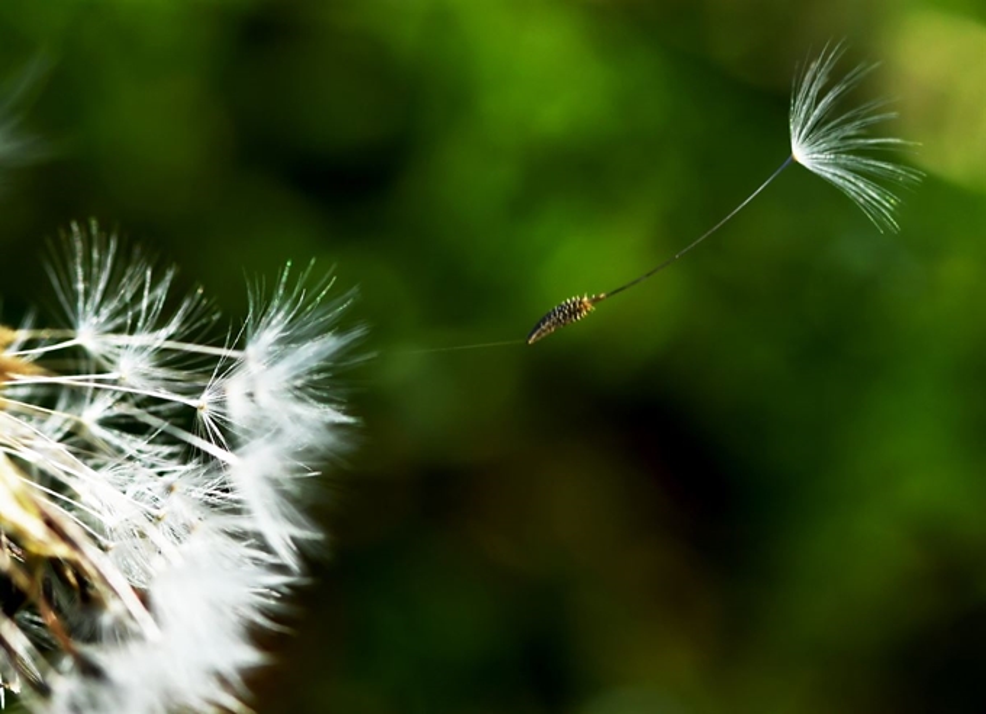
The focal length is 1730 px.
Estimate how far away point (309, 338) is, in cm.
7.1
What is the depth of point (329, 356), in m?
0.070
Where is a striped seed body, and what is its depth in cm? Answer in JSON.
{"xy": [563, 315], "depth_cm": 6.6}
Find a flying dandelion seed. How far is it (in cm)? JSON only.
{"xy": [811, 151], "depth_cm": 7.3}
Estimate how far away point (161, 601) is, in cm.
6.4
